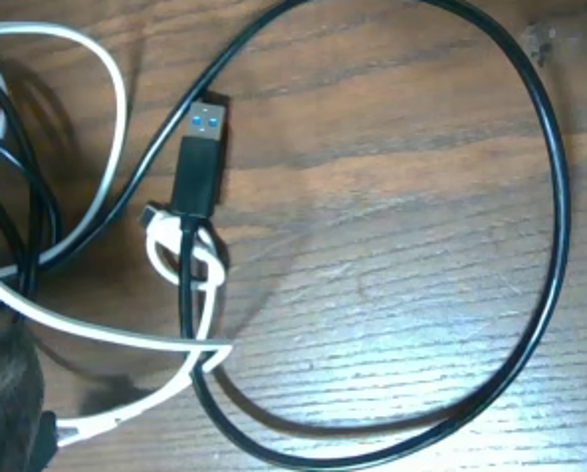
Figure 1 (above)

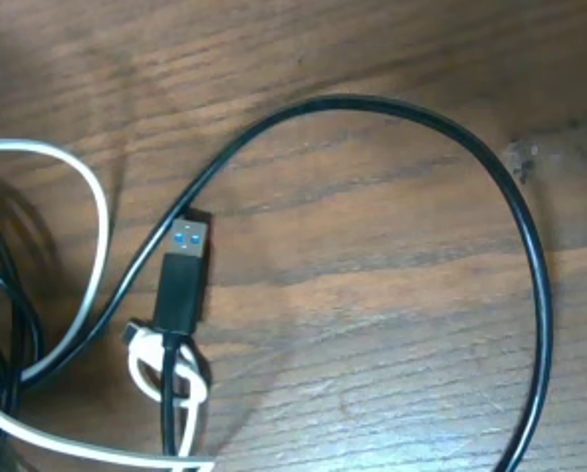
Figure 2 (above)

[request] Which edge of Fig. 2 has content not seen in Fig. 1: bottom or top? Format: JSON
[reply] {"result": "top"}
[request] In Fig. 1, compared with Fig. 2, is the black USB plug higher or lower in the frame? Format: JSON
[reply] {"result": "higher"}
